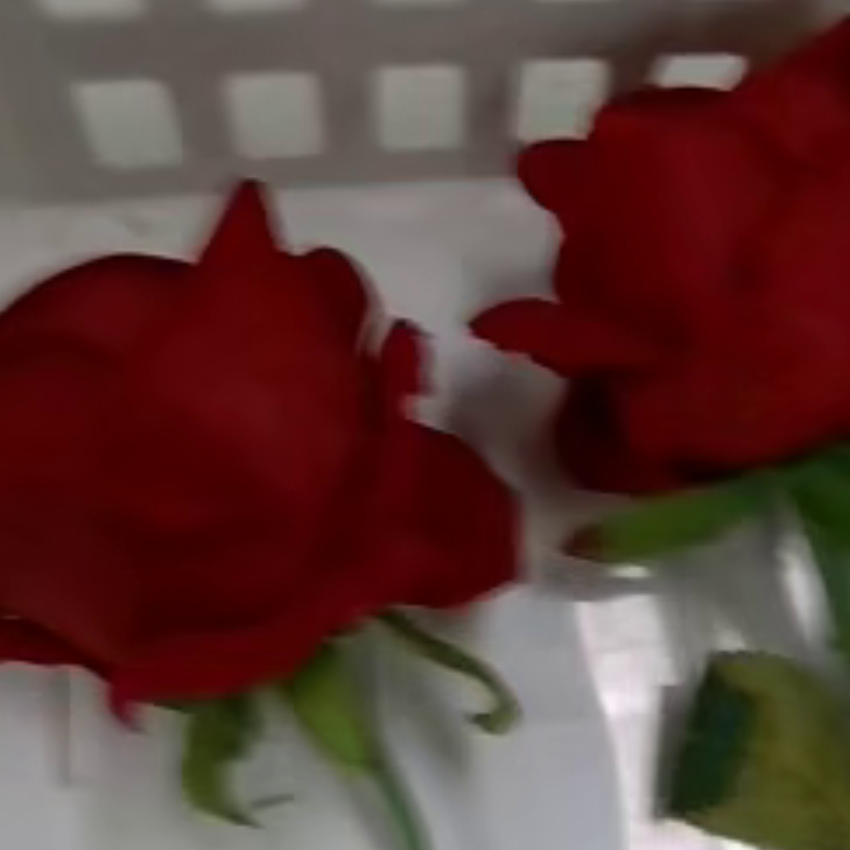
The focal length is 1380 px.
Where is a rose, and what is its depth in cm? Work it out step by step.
Location: (239, 463)
Edges: (76, 268), (257, 681)
Size in pixels = sqrt((257 - 76)^2 + (681 - 268)^2) = 451 px
Actual size ≈ 6.5 cm
Distance from the camera = focal length * actual size / size in pixels = 1380 * 6.5 / 451 = 19.9 cm
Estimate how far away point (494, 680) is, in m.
0.24
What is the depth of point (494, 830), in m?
0.23
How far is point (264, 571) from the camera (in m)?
0.18
